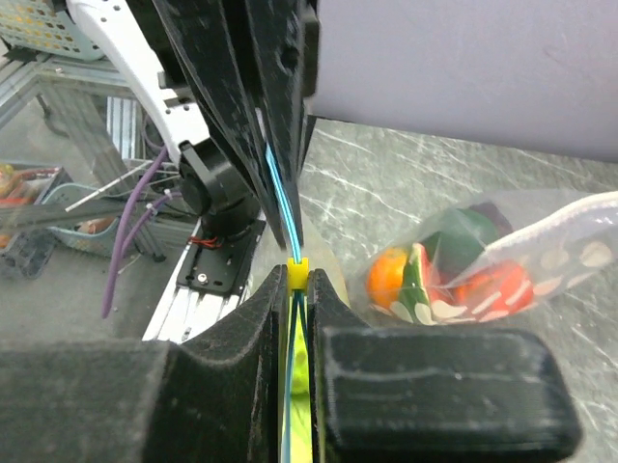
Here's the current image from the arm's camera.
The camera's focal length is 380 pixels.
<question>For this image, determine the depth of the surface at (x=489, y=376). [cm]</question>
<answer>Roughly 3.2 cm.</answer>
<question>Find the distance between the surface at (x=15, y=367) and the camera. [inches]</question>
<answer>The surface at (x=15, y=367) sits about 1.3 in away.</answer>
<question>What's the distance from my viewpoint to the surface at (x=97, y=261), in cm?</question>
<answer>It's roughly 136.8 cm from the lens.</answer>
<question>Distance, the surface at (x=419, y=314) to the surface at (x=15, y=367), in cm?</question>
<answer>Close to 34.6 cm.</answer>
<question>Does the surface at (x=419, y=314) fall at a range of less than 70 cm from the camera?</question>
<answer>Yes.</answer>
